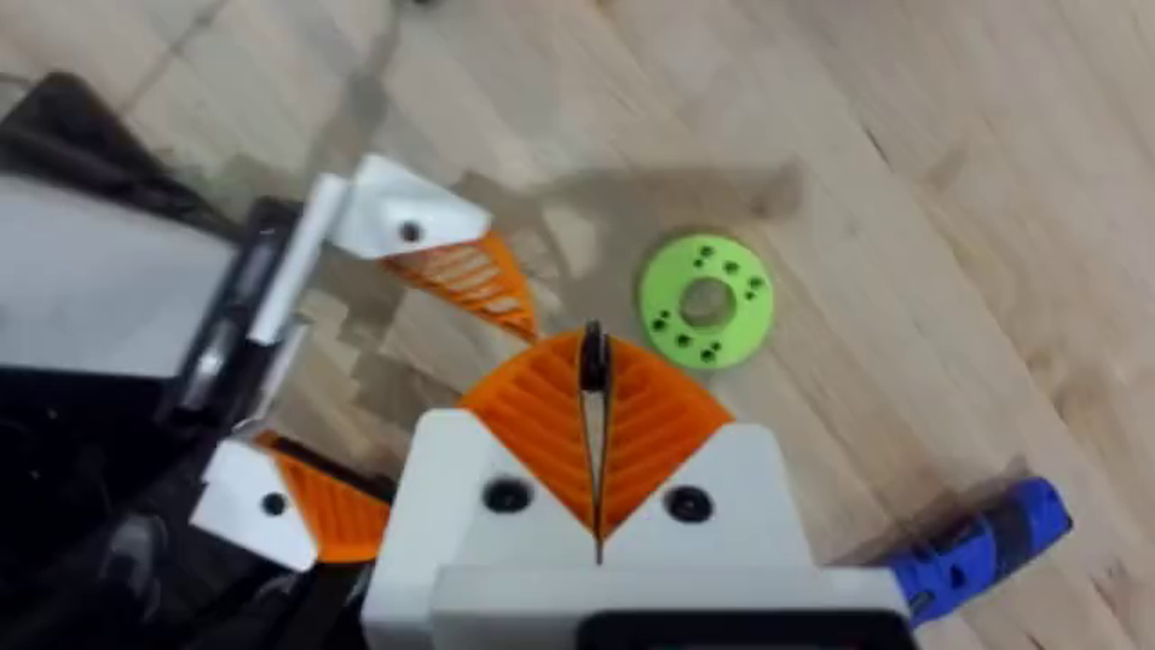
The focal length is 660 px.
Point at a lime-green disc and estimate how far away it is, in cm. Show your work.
Location: (706, 300)
Endpoints: (639, 301), (773, 301)
Span in the image = 773 - 639 = 134 px
Real span: about 8.9 cm
Depth = focal length * real span / span in the image = 660 * 8.9 / 134 = 43.8 cm
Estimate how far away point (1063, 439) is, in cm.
48.5
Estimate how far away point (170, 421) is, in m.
0.270
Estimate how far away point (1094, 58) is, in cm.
42.1
